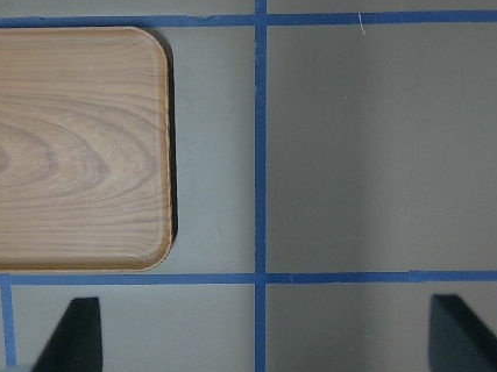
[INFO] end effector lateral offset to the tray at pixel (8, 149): 20.6 centimetres to the left.
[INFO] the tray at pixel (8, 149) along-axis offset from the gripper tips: 33.4 centimetres.
